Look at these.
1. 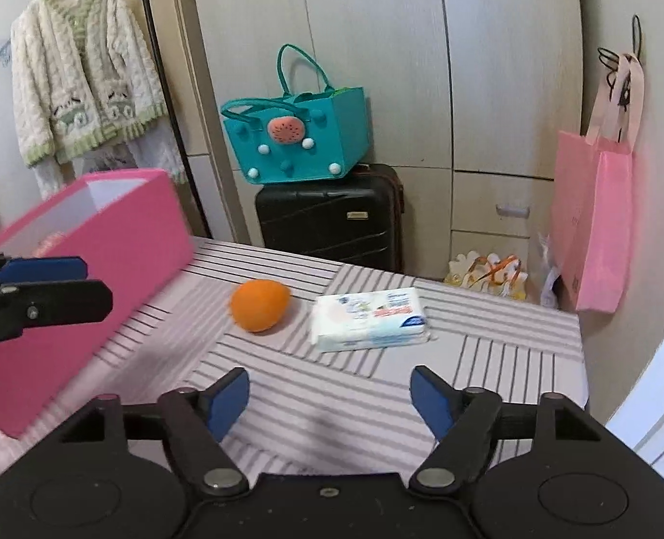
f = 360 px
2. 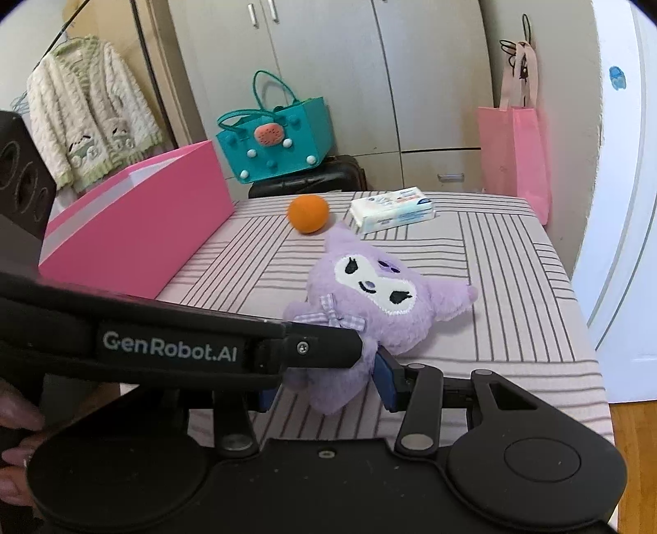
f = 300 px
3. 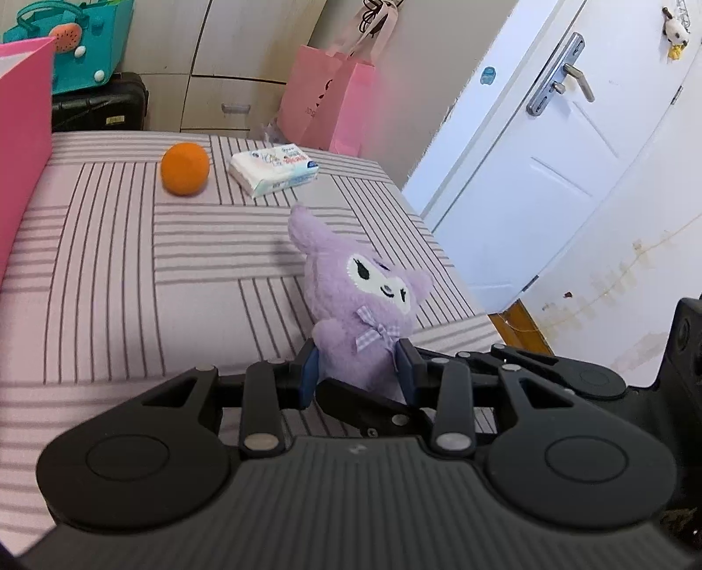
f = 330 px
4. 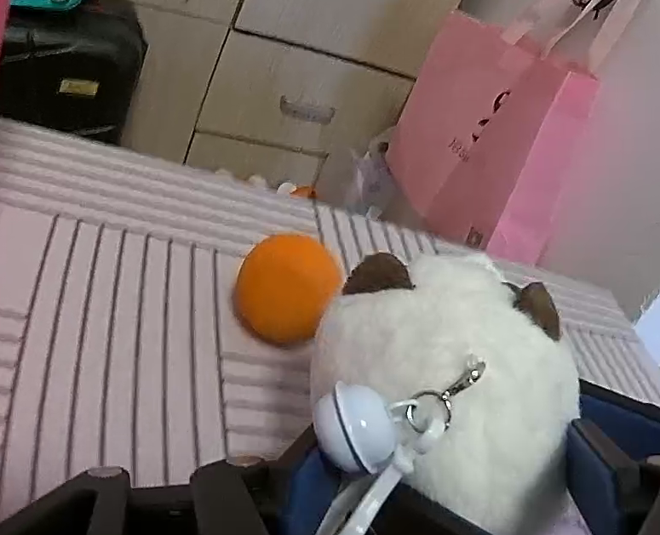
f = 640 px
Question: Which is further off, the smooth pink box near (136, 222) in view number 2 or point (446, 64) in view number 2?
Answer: Point (446, 64) in view number 2

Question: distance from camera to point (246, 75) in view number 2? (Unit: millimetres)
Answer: Approx. 854 millimetres

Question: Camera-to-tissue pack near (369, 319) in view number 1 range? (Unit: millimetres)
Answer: Approx. 252 millimetres

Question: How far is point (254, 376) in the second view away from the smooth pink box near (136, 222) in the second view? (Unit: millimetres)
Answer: Approx. 257 millimetres

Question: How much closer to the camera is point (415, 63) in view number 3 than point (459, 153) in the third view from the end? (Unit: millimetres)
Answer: 380 millimetres

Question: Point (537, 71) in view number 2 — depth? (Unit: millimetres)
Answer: Approx. 416 millimetres

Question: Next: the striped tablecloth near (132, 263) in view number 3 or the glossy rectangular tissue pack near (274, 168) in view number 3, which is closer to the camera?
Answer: The striped tablecloth

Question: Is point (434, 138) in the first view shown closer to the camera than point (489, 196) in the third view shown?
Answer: No

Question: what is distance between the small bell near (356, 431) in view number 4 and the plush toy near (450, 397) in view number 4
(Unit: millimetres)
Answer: Approx. 23 millimetres

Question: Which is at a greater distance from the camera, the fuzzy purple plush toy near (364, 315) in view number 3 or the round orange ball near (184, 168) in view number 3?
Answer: The round orange ball

